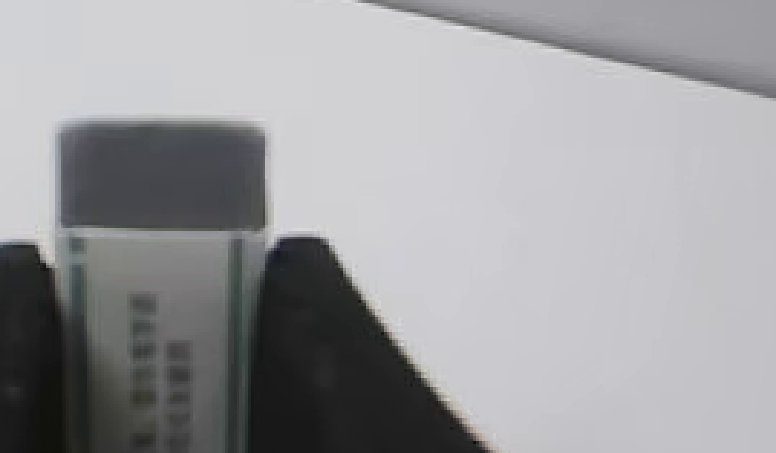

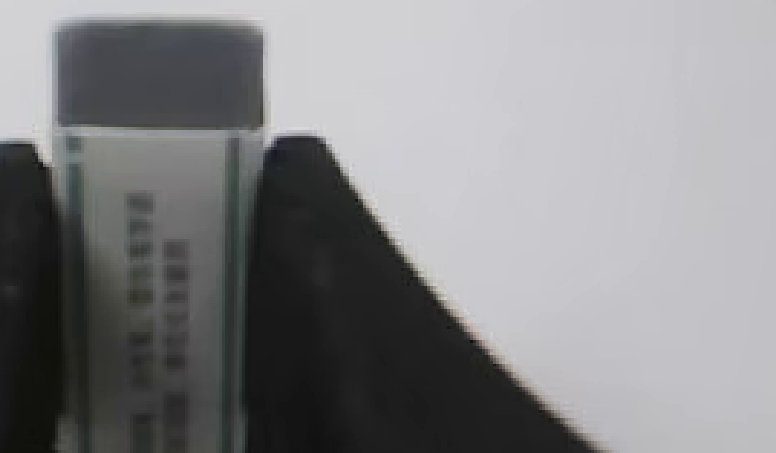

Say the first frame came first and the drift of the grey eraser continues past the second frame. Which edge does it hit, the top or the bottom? the top
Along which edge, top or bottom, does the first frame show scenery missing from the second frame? top
